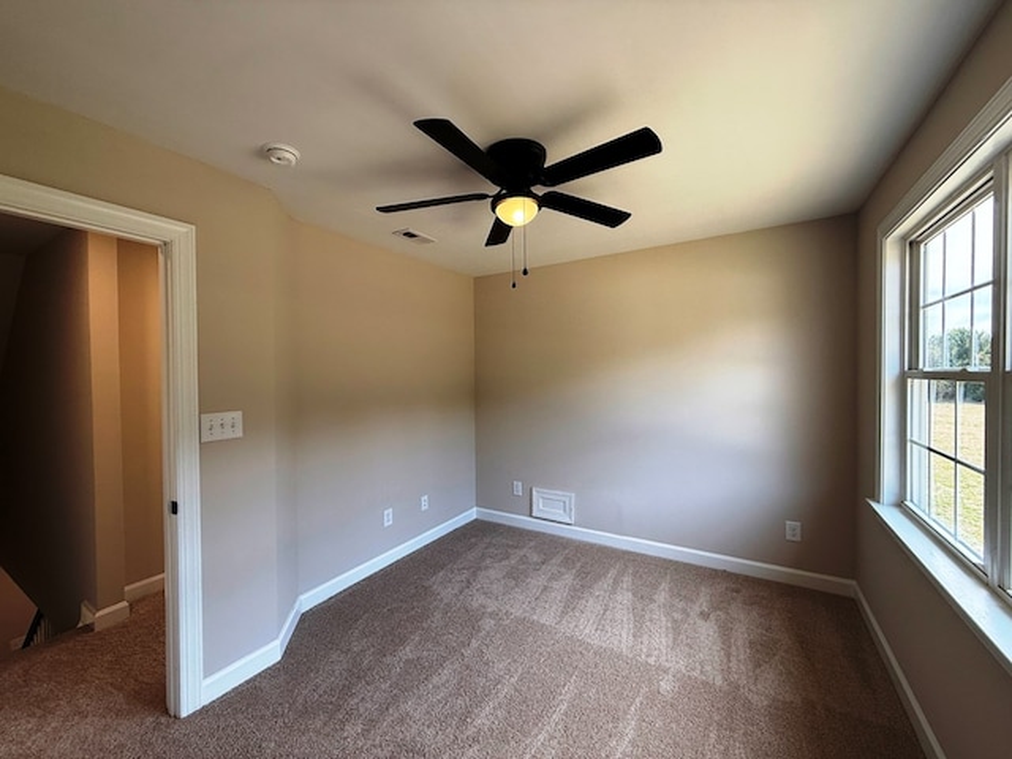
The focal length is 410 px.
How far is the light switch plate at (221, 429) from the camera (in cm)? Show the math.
Opposite edges: (199, 428), (243, 428)
Real size: about 20.0 cm
Size in pixels = 243 - 199 = 44 px
Distance from the camera = focal length * real size / size in pixels = 410 * 20.0 / 44 = 186.4 cm
